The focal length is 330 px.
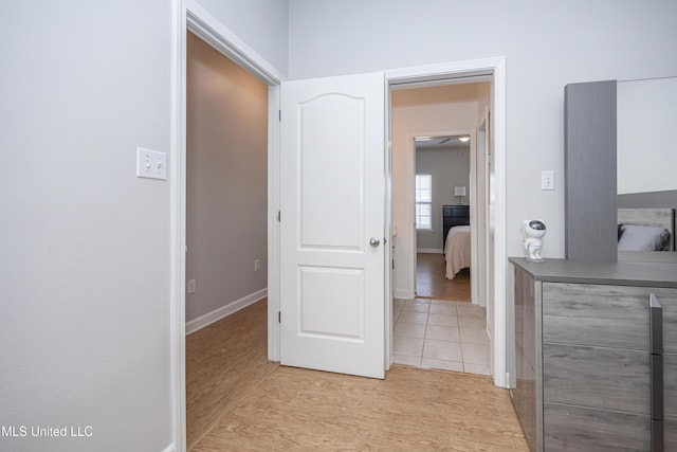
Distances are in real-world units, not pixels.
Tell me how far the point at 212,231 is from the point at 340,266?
5.44 feet

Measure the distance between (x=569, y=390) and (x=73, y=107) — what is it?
2.15 metres

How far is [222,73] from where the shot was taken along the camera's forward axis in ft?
11.1

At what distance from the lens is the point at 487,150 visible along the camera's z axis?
3.19 meters

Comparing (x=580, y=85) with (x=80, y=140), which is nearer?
(x=80, y=140)

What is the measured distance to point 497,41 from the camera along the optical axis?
2.07 meters

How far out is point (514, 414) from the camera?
1.79 m

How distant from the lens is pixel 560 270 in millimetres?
1545

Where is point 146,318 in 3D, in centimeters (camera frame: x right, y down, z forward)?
(-77, 37, 131)

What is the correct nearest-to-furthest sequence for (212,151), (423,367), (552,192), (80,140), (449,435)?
(80,140)
(449,435)
(552,192)
(423,367)
(212,151)

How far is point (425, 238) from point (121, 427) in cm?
799

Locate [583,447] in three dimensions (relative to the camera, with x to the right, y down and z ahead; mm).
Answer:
(1032, 932, 1383)

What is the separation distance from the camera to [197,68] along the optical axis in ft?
9.91

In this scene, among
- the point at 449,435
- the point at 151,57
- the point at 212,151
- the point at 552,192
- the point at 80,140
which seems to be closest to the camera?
the point at 80,140

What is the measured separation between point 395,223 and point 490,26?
254cm

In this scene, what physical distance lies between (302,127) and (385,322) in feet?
4.82

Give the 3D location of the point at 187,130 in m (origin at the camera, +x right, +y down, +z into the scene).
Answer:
(-1.36, -0.86, 2.96)

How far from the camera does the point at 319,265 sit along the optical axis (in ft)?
7.48

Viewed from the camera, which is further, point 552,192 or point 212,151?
point 212,151

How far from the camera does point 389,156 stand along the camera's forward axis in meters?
2.34

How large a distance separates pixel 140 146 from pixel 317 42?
5.45ft

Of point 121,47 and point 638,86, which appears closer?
point 121,47

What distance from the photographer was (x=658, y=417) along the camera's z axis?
1295 millimetres
